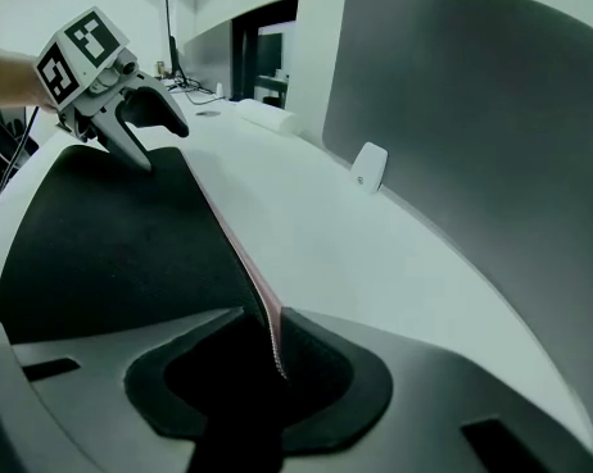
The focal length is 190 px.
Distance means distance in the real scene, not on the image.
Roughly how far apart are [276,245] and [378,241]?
0.101 metres

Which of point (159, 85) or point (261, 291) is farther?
point (159, 85)

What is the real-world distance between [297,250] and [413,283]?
10.8cm

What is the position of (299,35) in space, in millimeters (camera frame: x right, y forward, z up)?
(45, 492, 722)

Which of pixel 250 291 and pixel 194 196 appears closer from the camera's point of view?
pixel 250 291

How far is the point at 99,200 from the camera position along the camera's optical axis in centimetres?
14.4

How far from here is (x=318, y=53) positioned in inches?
18.98

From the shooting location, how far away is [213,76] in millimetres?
516

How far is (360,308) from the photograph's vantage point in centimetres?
14.1

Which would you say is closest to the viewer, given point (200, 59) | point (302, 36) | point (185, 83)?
point (302, 36)

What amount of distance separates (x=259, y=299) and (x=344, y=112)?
251 millimetres

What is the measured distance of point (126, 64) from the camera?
0.109 m

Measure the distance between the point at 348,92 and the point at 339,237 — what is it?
0.190 metres

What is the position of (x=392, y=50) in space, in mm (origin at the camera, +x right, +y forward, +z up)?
(112, 146, 191)

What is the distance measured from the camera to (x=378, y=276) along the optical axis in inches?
6.42

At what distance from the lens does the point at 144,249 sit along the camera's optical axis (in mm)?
128

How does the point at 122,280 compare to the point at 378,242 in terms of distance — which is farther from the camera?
the point at 378,242

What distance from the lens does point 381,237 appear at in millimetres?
196

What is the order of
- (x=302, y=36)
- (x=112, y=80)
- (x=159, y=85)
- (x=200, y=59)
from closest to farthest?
(x=112, y=80) → (x=159, y=85) → (x=302, y=36) → (x=200, y=59)

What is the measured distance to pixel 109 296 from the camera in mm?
100

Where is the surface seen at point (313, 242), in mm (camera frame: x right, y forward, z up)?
(16, 175, -6)

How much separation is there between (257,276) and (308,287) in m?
0.039

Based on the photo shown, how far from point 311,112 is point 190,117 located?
0.435 m
